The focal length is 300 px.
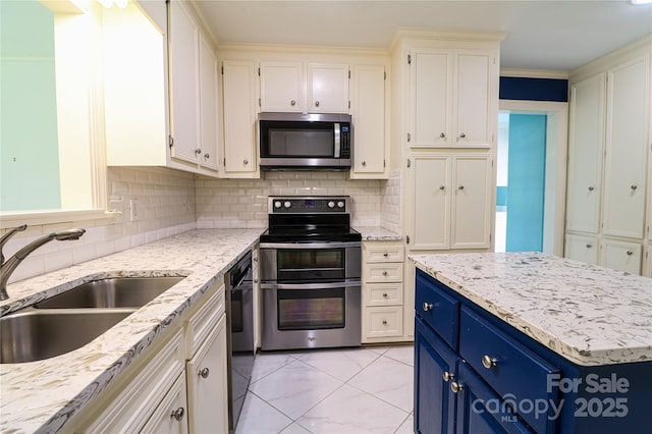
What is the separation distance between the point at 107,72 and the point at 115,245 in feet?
2.91

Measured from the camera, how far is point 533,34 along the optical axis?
239 centimetres

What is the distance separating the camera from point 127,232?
170cm

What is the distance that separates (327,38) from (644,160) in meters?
2.77

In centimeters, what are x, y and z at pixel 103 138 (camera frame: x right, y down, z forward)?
(-113, -40, 151)

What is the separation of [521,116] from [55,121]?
4.50 meters

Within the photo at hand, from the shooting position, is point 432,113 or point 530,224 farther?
point 530,224

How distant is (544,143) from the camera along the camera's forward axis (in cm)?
333

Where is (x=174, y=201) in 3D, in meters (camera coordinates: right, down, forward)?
(-1.21, -0.13, 2.38)

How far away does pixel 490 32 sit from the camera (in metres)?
2.35

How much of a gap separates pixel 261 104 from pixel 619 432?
271 centimetres

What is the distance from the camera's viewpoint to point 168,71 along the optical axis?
5.25 feet

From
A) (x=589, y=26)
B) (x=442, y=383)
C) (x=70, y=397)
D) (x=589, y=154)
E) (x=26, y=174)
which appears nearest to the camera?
(x=70, y=397)

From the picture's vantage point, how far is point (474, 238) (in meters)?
2.49

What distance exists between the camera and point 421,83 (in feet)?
7.84

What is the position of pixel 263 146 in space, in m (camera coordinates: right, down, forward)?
(-0.53, -0.59, 2.49)

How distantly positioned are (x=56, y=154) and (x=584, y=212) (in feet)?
13.5

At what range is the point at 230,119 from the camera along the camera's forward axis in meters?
2.59

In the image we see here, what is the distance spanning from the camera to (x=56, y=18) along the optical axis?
139cm

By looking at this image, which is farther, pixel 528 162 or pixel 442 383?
pixel 528 162

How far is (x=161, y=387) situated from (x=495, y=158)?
2669 millimetres

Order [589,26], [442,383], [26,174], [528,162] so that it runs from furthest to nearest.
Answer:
[528,162] → [589,26] → [26,174] → [442,383]

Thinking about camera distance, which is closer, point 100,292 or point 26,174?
point 100,292
